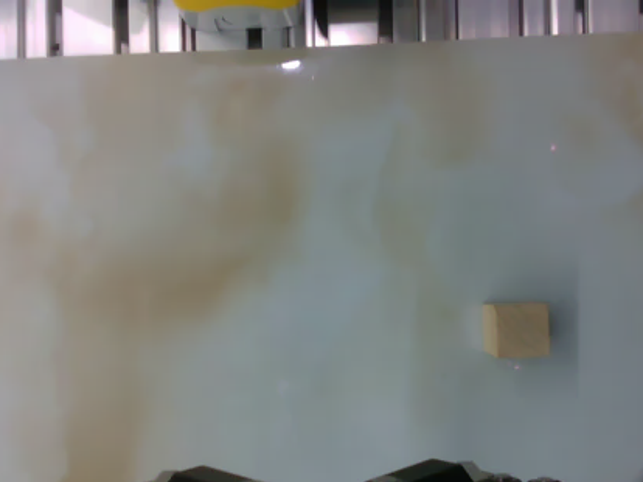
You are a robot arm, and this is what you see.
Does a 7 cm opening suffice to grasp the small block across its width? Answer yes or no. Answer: yes
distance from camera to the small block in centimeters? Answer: 39.8 cm
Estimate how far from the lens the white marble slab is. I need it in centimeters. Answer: 42.3 cm
